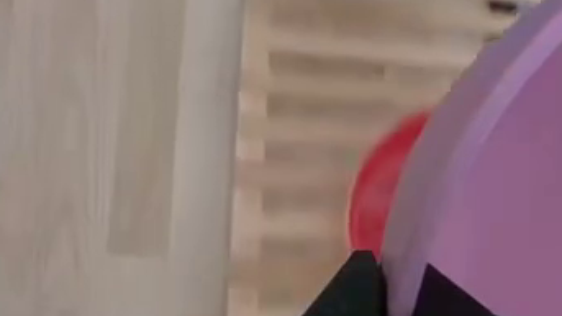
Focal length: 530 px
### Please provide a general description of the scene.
A large, smooth purple object with a curved rim fills the right side of the view, partly covering a red rounded object. Behind them is a light slatted surface, with a pale strip and a wood-grained surface to the left. Dark parts, probably belonging to the gripper, appear at the bottom edge, and the image is somewhat blurred.

### For this image, is the camera closer to pixel (169,126) or not, when compared with the spot at pixel (369,202)? Reply YES or NO.
NO.

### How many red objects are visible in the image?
There is one red object visible.

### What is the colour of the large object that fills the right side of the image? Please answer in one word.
Purple

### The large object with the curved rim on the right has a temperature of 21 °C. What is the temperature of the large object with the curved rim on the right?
The temperature of the large object with the curved rim is 21 °C.

### I want the depth gap: how far behind pixel (398,292) is pixel (53,148)?
14.5 inches.

